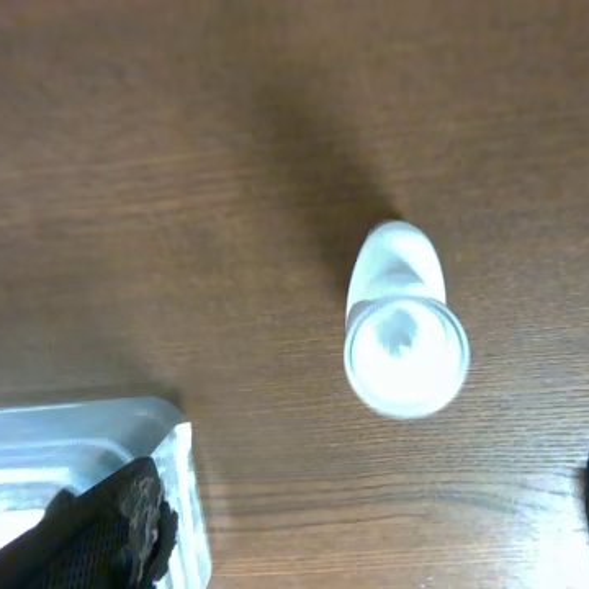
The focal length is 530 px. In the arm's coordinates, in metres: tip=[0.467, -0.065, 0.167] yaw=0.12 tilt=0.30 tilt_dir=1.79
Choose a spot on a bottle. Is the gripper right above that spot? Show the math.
Bottle: pixel (406, 350)
Where the gripper would land: (365, 317)
Offset right in the image ≈ 0.012 m
Offset up in the image ≈ 0.016 m, after correcting for the viewing angle (in raw pixels, the point is below the landing spot)
Image right, in the arm's axes = (cos(yaw), sin(yaw)) = (cos(0.12), sin(0.12)) = (0.993, 0.120)
Image up, in the arm's axes = (-sin(yaw), cos(yaw)) = (-0.120, 0.993)
Move = offset right * image right + offset up * image up = 0.012 * (0.993, 0.120) + 0.016 * (-0.120, 0.993) = (0.010, 0.017) m
New position = tip + move = (0.467, -0.065) + (0.010, 0.017) = (0.477, -0.048) m
Distance to move = sqrt(0.010^2 + 0.017^2) = 0.01972 m
Lined up (within 0.02 m)? 0.01972 < 0.02, so yes
